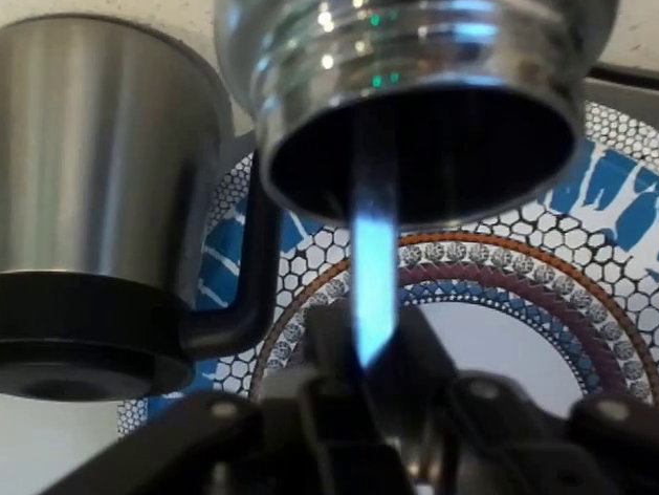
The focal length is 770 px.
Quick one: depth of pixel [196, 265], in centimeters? 42cm
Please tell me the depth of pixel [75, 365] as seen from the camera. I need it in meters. 0.35m
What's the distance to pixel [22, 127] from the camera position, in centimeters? 37cm
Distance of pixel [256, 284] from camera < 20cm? no
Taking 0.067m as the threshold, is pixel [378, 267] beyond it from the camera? yes
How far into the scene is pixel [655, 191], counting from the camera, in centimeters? 48cm
